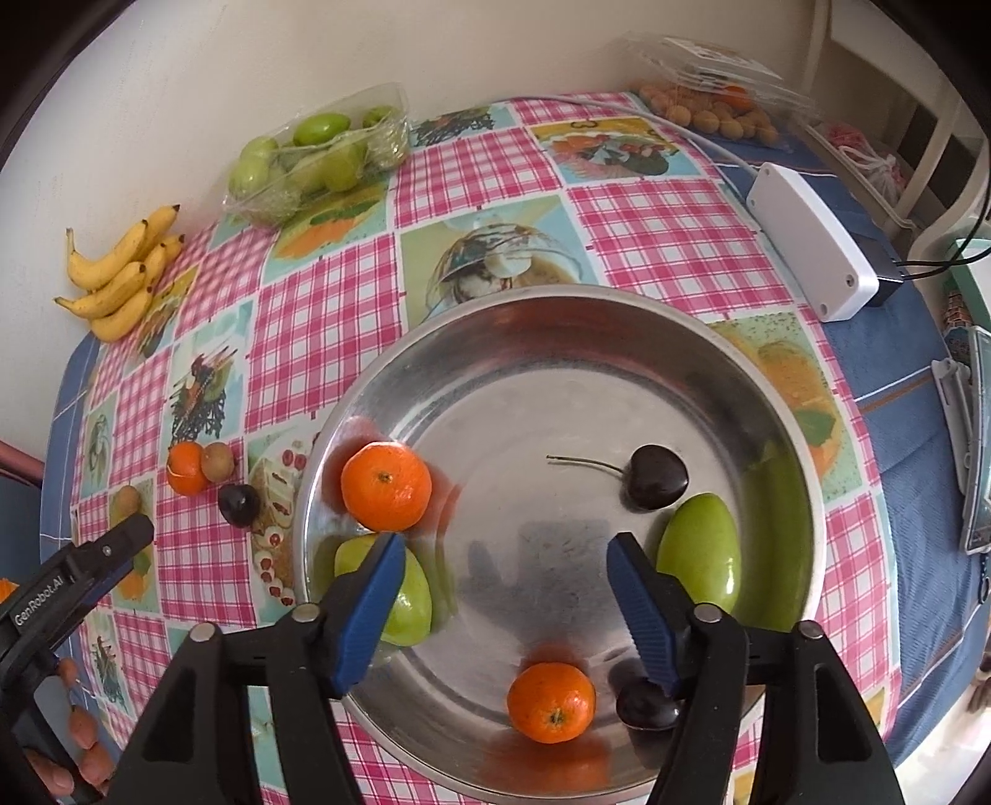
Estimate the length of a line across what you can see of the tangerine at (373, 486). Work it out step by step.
Physical span ≈ 4.0 cm
Edges: (340, 486), (432, 486)
Apparent span = 432 - 340 = 92 px
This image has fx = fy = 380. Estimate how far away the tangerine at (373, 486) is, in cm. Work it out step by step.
Distance = focal length · physical span / apparent span = 380 · 4.0 / 92 = 16.5 cm
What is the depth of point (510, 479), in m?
0.18
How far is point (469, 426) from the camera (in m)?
0.19
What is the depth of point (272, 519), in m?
0.19
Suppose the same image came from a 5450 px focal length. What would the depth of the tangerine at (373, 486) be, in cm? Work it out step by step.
Distance = focal length · physical span / apparent span = 5450 · 4.0 / 92 = 237.0 cm
